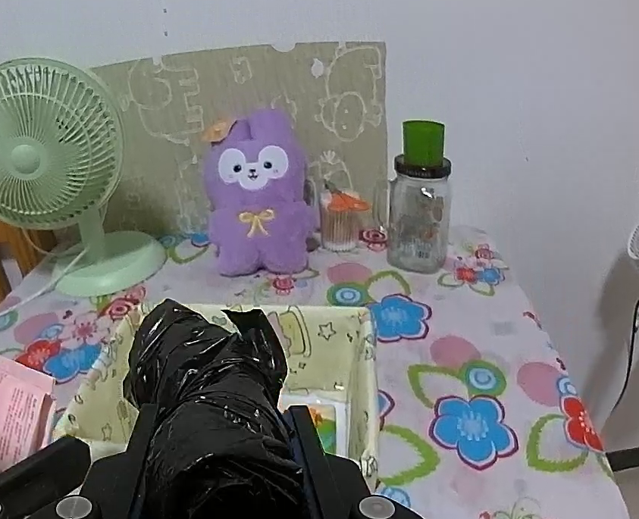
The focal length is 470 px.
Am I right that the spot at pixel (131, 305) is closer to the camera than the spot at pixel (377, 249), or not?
yes
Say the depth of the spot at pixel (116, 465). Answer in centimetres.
8.2 centimetres
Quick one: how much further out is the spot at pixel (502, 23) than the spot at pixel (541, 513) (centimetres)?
29.0 centimetres
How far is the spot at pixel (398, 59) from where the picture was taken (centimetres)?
61.1 centimetres
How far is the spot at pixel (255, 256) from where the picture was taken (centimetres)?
59.1 centimetres
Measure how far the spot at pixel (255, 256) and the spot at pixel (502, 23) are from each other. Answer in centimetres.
49.2 centimetres
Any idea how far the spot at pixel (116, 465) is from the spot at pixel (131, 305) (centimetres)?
50.1 centimetres
